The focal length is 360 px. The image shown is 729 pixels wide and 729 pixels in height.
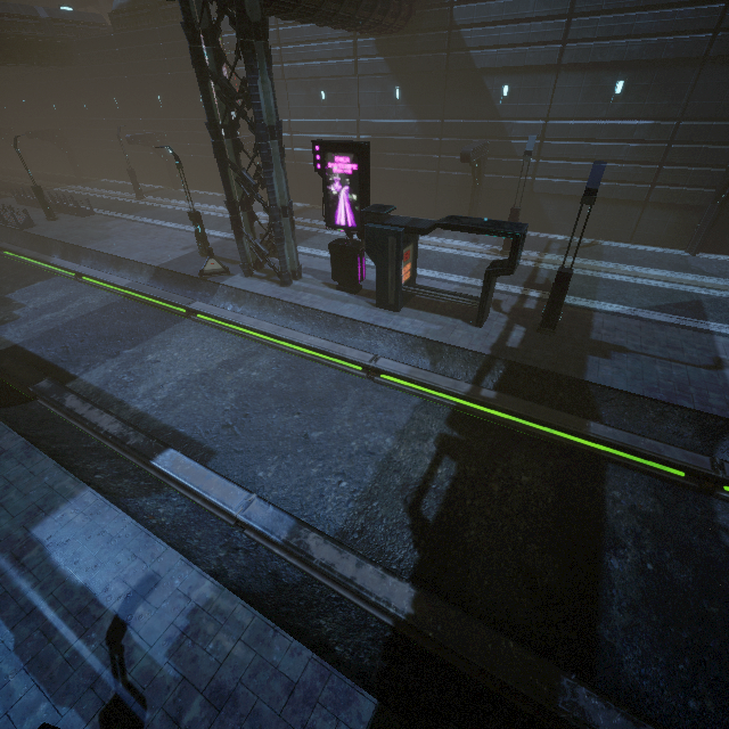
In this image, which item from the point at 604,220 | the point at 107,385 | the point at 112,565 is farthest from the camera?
the point at 604,220

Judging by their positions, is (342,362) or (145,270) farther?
(145,270)

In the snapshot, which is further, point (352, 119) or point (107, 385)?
point (352, 119)

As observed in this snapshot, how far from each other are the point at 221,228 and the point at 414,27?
16828 millimetres

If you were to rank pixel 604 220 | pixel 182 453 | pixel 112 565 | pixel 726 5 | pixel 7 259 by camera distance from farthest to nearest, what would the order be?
1. pixel 7 259
2. pixel 604 220
3. pixel 726 5
4. pixel 182 453
5. pixel 112 565

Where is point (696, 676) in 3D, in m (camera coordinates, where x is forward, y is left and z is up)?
(6.66, -6.06, -5.69)

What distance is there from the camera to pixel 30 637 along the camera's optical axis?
21.3 feet

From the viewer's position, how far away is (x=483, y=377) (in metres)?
13.0

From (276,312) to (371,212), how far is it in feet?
20.6

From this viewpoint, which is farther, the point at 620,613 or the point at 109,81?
the point at 109,81

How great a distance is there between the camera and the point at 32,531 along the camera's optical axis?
8086 mm

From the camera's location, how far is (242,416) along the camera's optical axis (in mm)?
12320

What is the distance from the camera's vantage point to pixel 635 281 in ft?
56.4

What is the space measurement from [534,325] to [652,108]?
13.8 meters

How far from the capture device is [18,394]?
13.4 meters

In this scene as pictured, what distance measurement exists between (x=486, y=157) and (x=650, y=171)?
8.51 metres

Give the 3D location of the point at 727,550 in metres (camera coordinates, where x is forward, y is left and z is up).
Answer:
(8.40, -8.36, -4.29)

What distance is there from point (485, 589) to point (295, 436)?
6.55 metres

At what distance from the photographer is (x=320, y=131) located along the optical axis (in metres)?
26.6

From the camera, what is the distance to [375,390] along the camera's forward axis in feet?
43.3

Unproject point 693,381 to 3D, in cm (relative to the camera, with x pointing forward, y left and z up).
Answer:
(1148, -1035, -52)

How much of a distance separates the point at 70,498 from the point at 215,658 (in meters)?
5.50

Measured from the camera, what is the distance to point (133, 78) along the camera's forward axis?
32.5 metres
